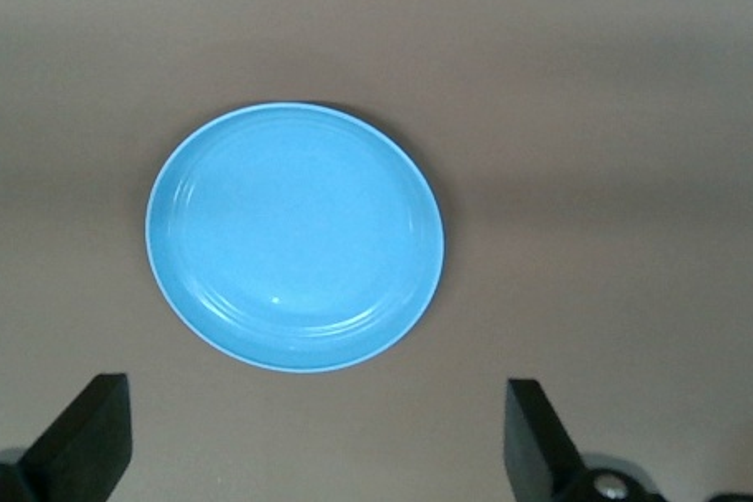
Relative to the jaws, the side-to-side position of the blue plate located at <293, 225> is 3.6 centimetres to the left.
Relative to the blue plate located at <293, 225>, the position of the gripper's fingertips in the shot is lower.
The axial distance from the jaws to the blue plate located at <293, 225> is 27.6 centimetres.
